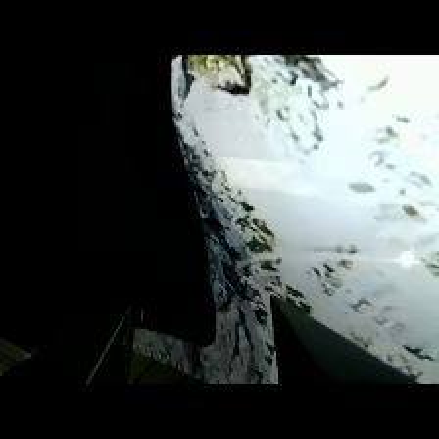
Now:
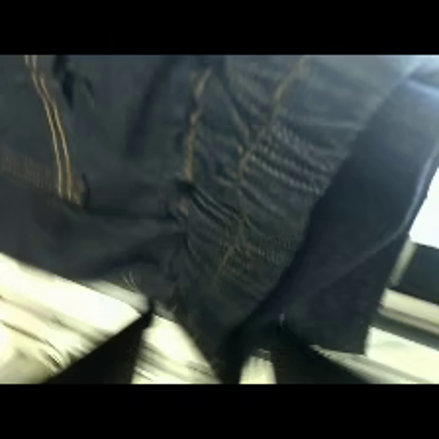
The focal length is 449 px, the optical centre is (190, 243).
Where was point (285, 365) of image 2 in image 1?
on the gripper
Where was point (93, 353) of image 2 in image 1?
on the gripper
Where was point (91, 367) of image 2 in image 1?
on the gripper
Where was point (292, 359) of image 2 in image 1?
on the gripper
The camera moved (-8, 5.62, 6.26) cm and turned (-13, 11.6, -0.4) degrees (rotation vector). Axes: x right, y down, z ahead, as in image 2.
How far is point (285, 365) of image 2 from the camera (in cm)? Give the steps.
Same point in image 1: it moves with the camera, so can't triangulate
Depth by eye ≈ 10.8 cm
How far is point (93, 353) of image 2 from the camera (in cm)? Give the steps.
Same point in image 1: it moves with the camera, so can't triangulate
Depth by eye ≈ 11.7 cm
